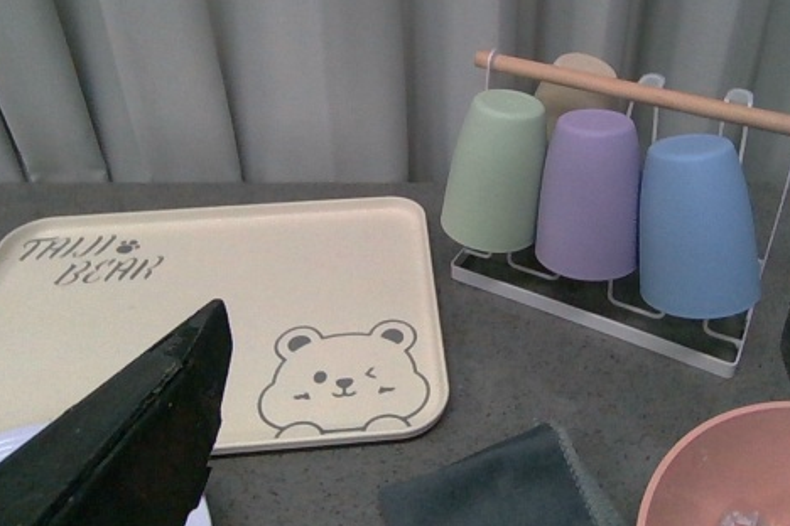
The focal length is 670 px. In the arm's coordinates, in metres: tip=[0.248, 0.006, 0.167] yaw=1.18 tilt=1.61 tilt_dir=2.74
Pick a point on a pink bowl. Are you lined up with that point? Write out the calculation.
Pink bowl: at (741, 496)
Spot straight below the gripper: below the picture
Gap right in the picture ≈ 0.139 m
Gap up in the picture ≈ 0.141 m
Picture right, in the arm's axes = (cos(yaw), sin(yaw)) = (cos(1.18), sin(1.18)) = (0.381, 0.925)
Picture up, in the arm's axes = (-sin(yaw), cos(yaw)) = (-0.925, 0.381)
Move = gap right × picture right + gap up × picture up = 0.139 × (0.381, 0.925) + 0.141 × (-0.925, 0.381) = (-0.077, 0.182) m
Goal = tip + move = (0.248, 0.006) + (-0.077, 0.182) = (0.171, 0.188) m
Length of the move = √((-0.077)² + 0.182²) = 0.198 m
Lined up (within 0.02 m)? 0.198 ≥ 0.02, so no
